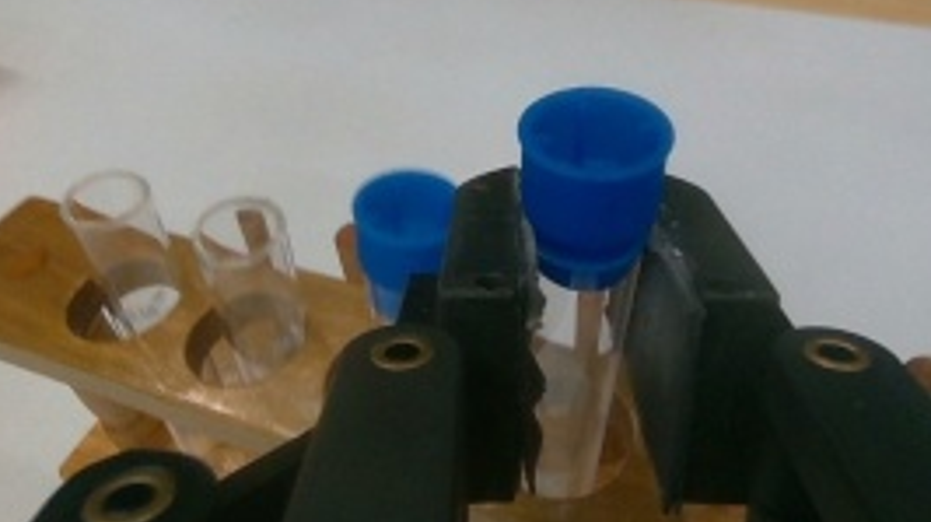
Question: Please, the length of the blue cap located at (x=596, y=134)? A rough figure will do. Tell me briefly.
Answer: Approximately 2 cm.

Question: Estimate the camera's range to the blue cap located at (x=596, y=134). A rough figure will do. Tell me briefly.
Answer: Close to 8 cm.

